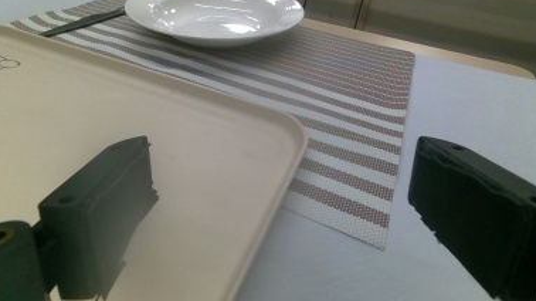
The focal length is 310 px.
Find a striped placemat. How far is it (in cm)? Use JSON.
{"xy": [335, 78], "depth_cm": 31.2}
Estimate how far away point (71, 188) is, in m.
0.066
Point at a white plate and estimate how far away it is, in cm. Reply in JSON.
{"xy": [213, 13], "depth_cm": 41.6}
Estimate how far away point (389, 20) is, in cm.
124.3
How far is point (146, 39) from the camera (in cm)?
35.5
